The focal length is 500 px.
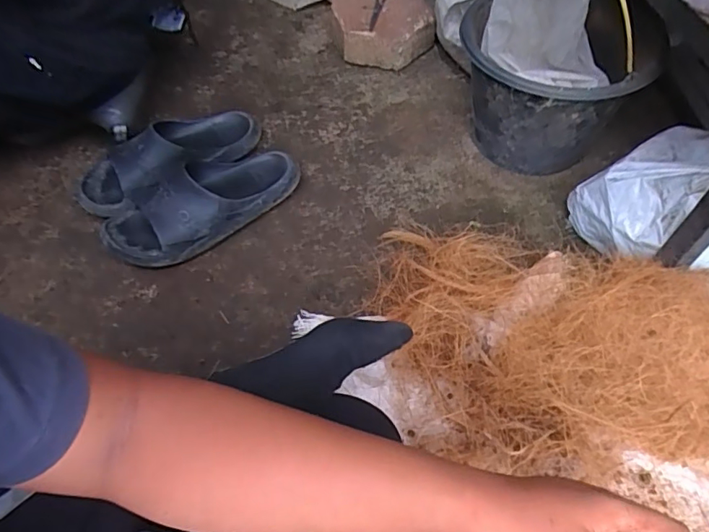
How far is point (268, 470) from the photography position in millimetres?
341

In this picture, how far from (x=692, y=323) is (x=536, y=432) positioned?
20.4 centimetres

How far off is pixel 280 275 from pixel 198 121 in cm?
33.7

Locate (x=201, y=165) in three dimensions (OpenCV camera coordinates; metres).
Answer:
(-0.240, -0.157, 0.795)

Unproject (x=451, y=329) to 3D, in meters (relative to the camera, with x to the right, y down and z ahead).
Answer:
(0.115, 0.075, 0.599)

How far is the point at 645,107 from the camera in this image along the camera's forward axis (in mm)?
961

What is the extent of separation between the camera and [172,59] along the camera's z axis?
100.5 cm

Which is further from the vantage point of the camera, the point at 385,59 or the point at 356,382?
the point at 385,59

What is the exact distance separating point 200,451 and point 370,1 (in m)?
0.947

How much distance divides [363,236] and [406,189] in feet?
0.397

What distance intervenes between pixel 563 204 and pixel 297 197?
42.1 centimetres

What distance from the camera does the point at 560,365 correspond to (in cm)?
55.2

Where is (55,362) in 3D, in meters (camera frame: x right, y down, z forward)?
(-0.183, 0.059, 0.309)

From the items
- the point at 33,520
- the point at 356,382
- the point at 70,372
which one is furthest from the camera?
the point at 356,382

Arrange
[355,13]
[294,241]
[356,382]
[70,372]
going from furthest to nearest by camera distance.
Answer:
[355,13]
[294,241]
[356,382]
[70,372]

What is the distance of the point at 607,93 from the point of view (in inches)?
26.00

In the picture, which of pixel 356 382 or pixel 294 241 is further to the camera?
pixel 294 241

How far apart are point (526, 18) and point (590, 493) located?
0.580m

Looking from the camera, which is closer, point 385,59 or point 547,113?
point 547,113

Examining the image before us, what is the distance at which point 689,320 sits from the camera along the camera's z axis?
541mm

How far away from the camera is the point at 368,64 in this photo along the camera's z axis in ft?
3.298

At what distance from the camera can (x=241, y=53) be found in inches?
41.81

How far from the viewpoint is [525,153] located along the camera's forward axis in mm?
792
